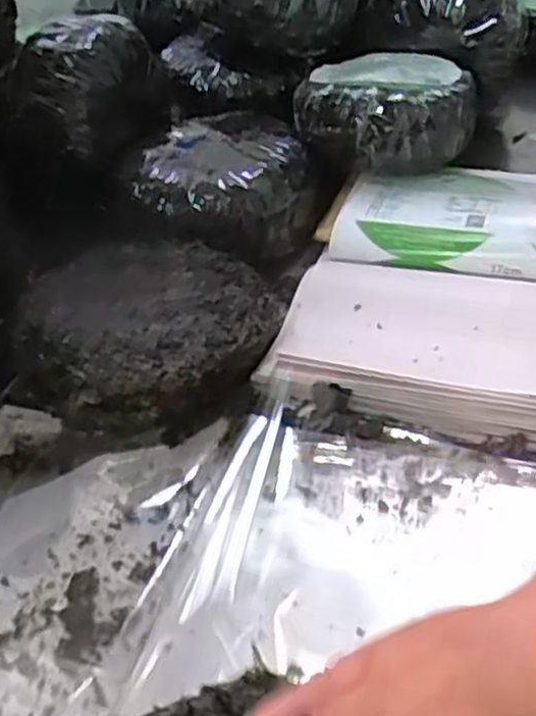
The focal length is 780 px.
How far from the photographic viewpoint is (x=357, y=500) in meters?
0.557

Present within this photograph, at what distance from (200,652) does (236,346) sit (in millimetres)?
228

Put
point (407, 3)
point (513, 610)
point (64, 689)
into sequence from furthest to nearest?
point (407, 3) → point (64, 689) → point (513, 610)

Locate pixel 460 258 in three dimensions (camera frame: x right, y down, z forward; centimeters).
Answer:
(18.5, -9.6, 72.8)

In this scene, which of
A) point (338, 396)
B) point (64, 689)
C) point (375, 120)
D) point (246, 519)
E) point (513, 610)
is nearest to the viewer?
point (513, 610)

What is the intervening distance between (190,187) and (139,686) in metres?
0.454

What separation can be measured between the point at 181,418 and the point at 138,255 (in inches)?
7.16

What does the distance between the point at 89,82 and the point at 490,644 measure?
0.664 metres

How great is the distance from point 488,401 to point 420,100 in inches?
13.58

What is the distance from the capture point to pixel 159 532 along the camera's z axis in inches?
22.12

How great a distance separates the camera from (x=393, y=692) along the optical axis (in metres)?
0.300

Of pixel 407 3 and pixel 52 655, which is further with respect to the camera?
pixel 407 3

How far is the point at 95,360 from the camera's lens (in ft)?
1.988

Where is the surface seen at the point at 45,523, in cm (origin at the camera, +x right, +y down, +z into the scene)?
(-15.5, 11.6, 57.9)

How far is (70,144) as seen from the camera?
0.782 metres

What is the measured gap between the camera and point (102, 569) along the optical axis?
0.545 meters

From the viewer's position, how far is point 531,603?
1.071ft

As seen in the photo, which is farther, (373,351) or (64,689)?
(373,351)

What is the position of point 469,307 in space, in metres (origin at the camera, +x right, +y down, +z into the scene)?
(0.178, -0.045, 0.669)

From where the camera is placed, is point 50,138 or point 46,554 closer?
point 46,554

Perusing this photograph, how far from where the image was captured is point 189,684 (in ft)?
1.559

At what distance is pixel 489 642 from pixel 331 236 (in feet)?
1.718

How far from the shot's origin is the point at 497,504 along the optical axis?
534 millimetres
